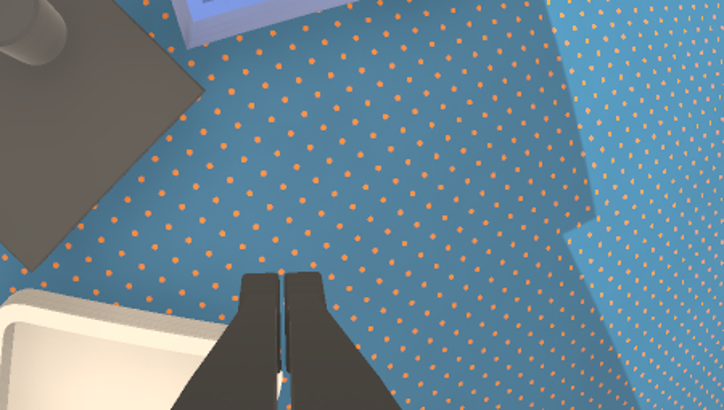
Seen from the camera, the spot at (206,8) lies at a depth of 0.184 m.
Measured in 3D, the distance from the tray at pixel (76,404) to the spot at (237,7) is 0.197 m.
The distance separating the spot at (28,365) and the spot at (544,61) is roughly 0.307 m.
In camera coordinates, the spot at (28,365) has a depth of 0.235 m.
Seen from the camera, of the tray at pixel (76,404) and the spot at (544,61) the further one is the spot at (544,61).
